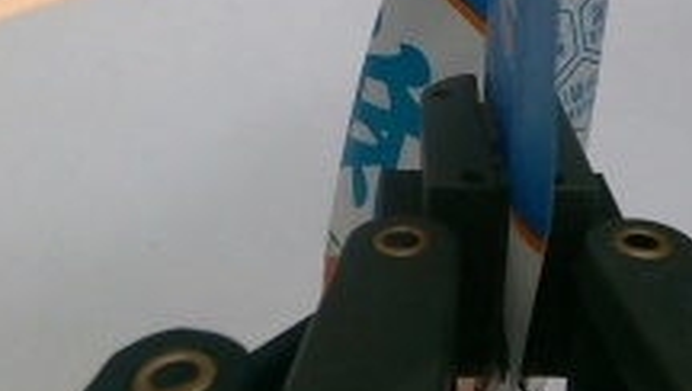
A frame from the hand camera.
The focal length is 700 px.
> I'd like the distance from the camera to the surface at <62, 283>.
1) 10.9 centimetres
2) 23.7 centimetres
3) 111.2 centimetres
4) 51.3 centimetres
2
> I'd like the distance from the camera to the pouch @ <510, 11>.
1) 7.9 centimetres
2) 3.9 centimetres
1
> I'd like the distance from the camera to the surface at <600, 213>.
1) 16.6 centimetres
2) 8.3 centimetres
2
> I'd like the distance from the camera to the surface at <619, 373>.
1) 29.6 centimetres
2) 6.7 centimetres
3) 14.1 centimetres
2
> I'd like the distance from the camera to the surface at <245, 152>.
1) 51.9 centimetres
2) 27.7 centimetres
2
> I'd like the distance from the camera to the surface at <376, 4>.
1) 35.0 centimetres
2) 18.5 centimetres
1
